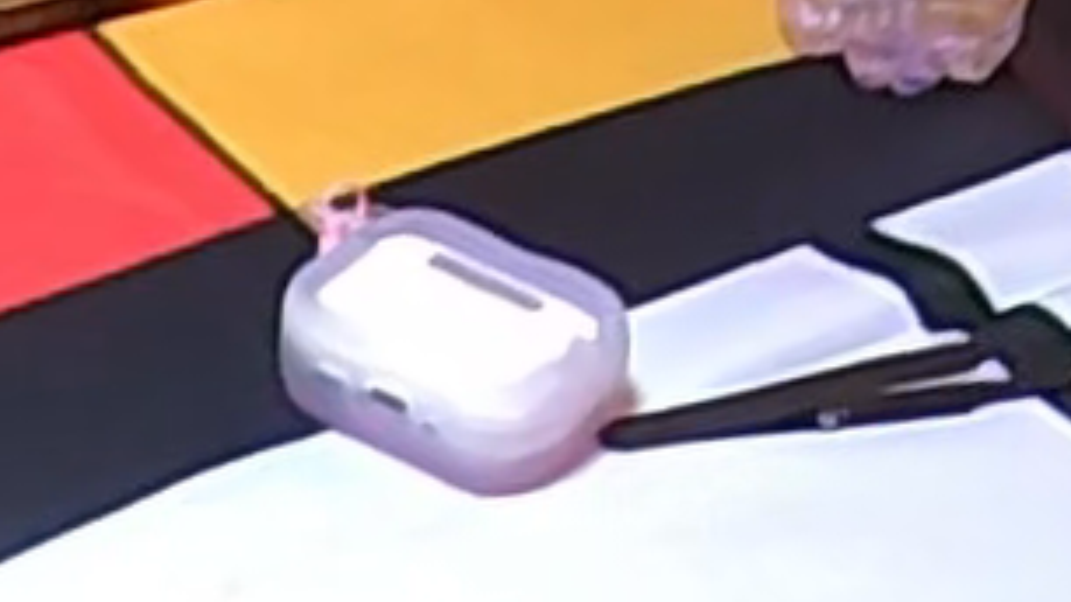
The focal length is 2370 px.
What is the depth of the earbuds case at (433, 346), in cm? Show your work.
Edges: (290, 278), (619, 418)
True size ≈ 7.2 cm
Apparent size = √((619 - 290)² + (418 - 278)²) = 358 px
Depth = focal length × true size / apparent size = 2370 × 7.2 / 358 = 47.7 cm
